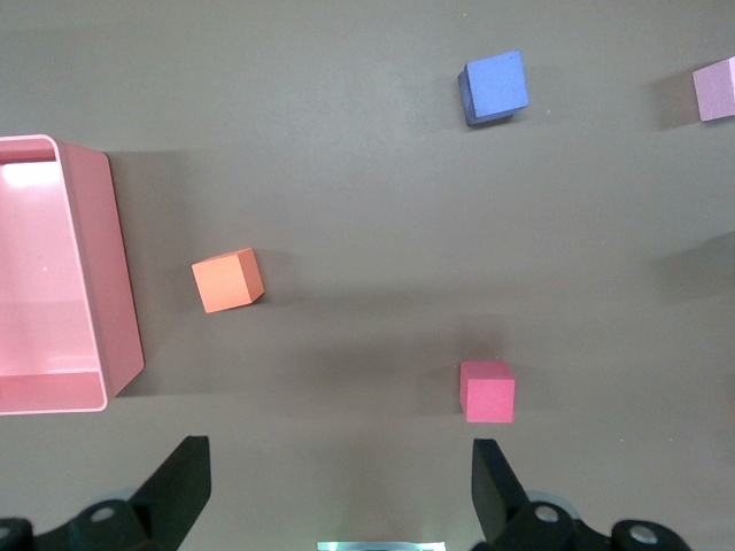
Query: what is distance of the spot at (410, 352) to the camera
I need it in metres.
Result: 0.609 metres.
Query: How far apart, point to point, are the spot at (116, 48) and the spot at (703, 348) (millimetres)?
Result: 849 millimetres.
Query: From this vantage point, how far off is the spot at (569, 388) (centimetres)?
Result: 61.0 centimetres.
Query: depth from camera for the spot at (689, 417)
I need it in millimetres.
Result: 611 millimetres.
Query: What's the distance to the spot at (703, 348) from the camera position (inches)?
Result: 23.3 inches.
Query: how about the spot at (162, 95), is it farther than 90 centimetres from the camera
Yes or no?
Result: No.
